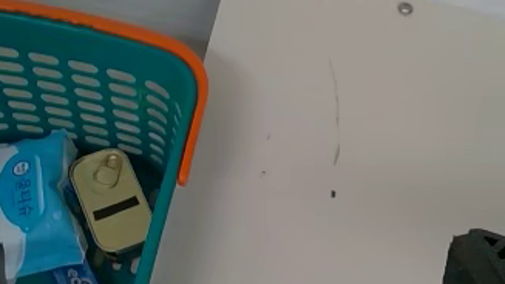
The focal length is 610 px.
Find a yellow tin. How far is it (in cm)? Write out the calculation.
Pixel: (110, 199)
Opposite edges: (84, 212), (141, 189)
Size in pixels = sqrt((141 - 84)^2 + (212 - 189)^2) = 61 px
True size: about 5.6 cm
Distance from the camera = focal length * true size / size in pixels = 610 * 5.6 / 61 = 56.0 cm
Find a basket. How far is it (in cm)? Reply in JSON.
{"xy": [176, 65], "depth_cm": 46.7}
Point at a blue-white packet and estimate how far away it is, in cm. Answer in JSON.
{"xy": [34, 204], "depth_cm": 53.9}
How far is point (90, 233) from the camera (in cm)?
57.2
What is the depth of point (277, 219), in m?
0.473
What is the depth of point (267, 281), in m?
0.453
